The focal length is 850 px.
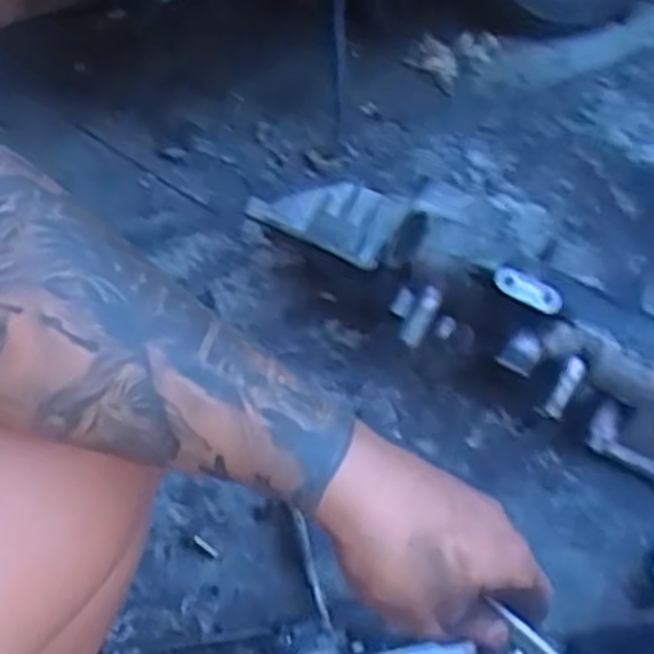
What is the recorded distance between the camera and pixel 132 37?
1309 mm

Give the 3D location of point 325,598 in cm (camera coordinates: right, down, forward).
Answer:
(-0.2, 25.2, 79.5)

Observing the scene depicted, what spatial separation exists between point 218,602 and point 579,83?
1.00m

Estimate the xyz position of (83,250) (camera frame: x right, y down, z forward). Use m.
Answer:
(-0.104, -0.033, 0.363)

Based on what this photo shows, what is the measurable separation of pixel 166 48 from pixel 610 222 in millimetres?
700

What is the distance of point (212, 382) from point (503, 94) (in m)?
1.09

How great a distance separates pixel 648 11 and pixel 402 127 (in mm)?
507

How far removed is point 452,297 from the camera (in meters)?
0.85

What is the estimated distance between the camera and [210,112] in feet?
4.18

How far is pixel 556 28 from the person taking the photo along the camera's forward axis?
4.684 ft

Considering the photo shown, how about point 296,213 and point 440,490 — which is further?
point 296,213

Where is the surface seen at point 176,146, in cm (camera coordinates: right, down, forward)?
(-20.5, -24.7, 115.9)

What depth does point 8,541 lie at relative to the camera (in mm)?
399

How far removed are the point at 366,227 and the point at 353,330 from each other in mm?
157

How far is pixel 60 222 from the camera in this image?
1.191 feet

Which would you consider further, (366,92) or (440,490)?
(366,92)

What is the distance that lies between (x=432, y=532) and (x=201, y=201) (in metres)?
0.85

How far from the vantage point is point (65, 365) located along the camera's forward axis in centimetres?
35.3

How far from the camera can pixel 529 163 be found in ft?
3.89

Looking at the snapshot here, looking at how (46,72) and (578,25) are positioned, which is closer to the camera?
(46,72)

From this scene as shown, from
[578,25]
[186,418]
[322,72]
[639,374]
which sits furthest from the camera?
[578,25]

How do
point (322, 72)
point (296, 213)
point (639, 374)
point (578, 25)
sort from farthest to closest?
1. point (578, 25)
2. point (322, 72)
3. point (296, 213)
4. point (639, 374)

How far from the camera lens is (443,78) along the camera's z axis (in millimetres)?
1315
